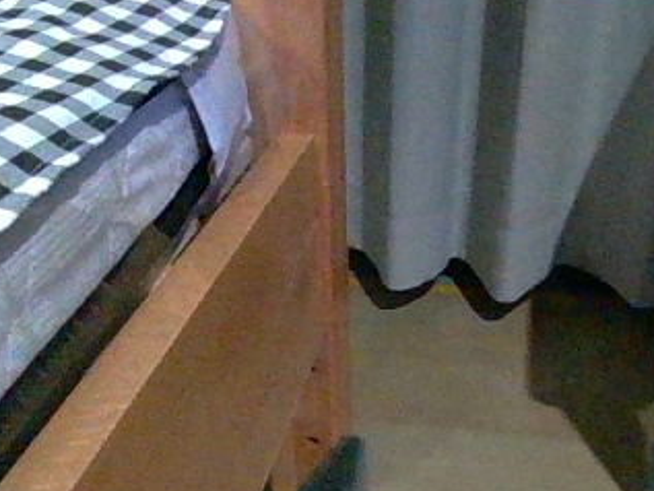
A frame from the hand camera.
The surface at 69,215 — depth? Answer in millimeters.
It's 315 millimeters away.

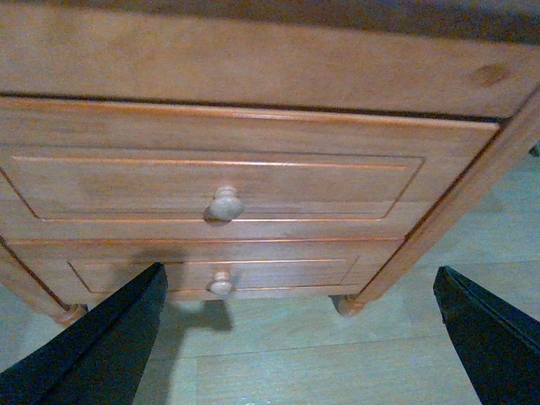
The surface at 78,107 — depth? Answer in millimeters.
It's 171 millimeters away.

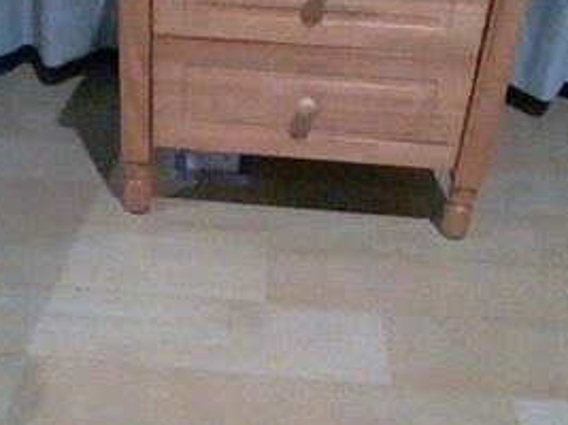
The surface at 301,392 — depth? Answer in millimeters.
It's 841 millimeters away.

